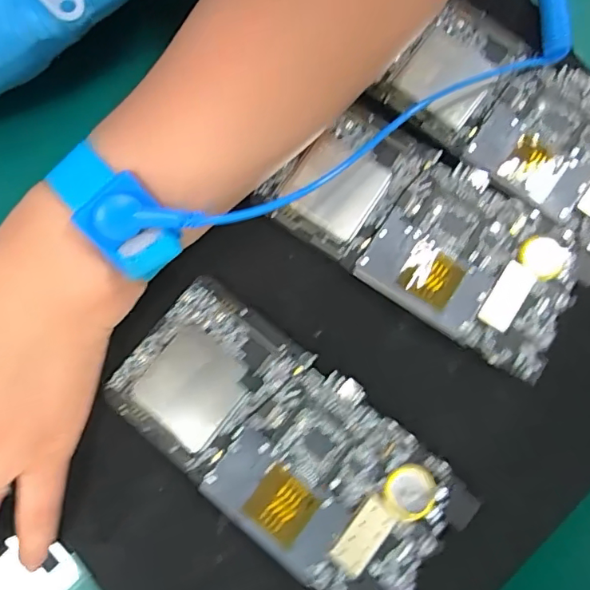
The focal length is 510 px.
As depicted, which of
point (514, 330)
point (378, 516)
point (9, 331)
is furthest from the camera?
point (514, 330)

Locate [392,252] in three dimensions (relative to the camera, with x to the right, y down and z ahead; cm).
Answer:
(4.5, -2.0, 24.0)

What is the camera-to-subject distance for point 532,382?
0.785ft

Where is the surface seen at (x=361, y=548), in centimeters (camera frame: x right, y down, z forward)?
(2.7, 10.4, 21.6)

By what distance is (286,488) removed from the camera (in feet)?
0.718

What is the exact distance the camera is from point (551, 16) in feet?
0.856

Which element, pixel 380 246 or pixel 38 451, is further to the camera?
pixel 380 246

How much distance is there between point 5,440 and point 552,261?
248 millimetres

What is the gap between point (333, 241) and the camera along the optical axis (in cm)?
24.0

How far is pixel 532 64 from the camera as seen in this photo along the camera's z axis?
0.258 m

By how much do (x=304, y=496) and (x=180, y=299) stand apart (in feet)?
0.334

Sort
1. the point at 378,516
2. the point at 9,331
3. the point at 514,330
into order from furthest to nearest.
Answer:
the point at 514,330, the point at 378,516, the point at 9,331

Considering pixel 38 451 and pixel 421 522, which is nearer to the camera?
pixel 38 451

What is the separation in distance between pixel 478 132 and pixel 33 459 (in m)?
0.247

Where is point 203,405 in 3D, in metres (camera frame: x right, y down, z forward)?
(-0.041, 0.049, 0.225)

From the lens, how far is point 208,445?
0.731 feet

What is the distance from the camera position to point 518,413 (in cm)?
23.2

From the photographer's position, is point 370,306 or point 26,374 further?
point 370,306

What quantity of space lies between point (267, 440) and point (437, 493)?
74mm

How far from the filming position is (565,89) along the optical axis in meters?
0.261

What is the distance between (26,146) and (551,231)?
25.1 cm

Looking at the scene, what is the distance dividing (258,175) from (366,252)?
6.3cm

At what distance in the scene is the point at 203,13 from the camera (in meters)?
0.195
